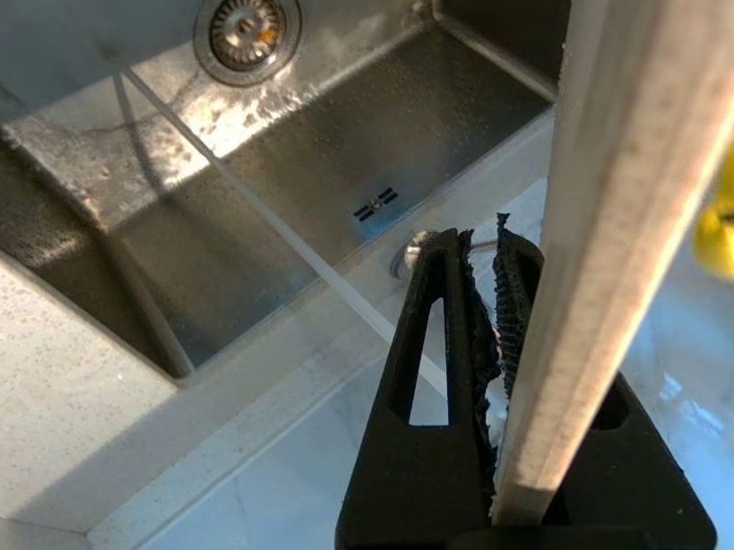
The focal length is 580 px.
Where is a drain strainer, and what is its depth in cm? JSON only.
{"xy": [249, 21], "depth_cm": 56.4}
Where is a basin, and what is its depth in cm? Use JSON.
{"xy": [2, 32], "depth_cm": 43.1}
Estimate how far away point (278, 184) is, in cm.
61.5
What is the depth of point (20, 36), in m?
0.44
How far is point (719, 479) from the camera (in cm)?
53.1
